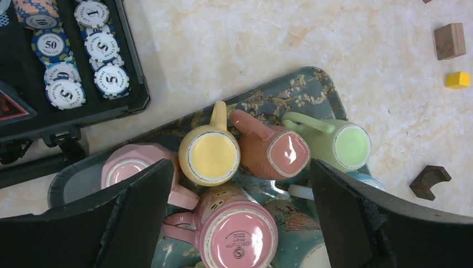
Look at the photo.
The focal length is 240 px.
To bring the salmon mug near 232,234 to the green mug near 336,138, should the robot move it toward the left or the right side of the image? right
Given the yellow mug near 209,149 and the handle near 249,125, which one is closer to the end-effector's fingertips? the yellow mug
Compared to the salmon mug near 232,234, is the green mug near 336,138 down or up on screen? up
